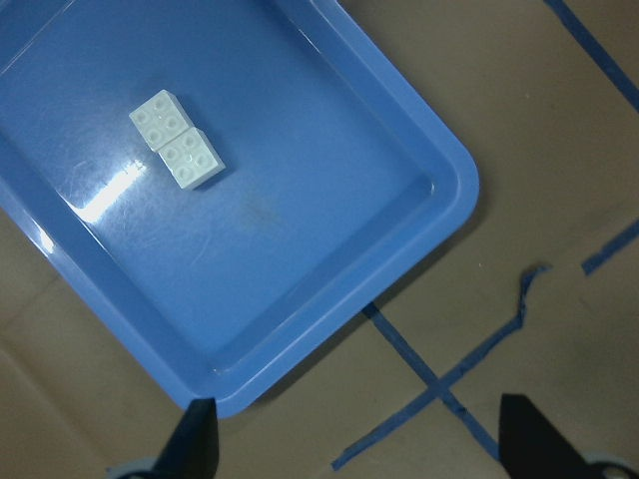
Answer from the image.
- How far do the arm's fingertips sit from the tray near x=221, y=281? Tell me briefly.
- approx 209 mm
